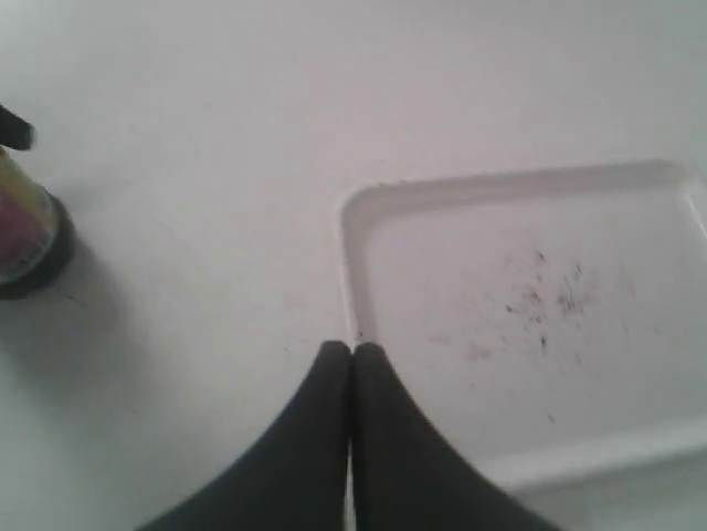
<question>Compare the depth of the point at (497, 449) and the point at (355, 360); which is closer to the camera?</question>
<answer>The point at (355, 360) is closer.</answer>
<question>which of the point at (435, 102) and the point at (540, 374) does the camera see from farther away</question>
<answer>The farther one is the point at (435, 102).</answer>
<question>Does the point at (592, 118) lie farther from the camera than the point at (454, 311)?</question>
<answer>yep</answer>
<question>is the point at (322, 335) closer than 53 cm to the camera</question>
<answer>yep</answer>
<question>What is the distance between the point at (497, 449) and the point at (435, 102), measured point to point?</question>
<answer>About 23.0 cm, straight-line.</answer>
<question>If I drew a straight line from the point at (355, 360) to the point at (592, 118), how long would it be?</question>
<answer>Roughly 35.2 cm.</answer>
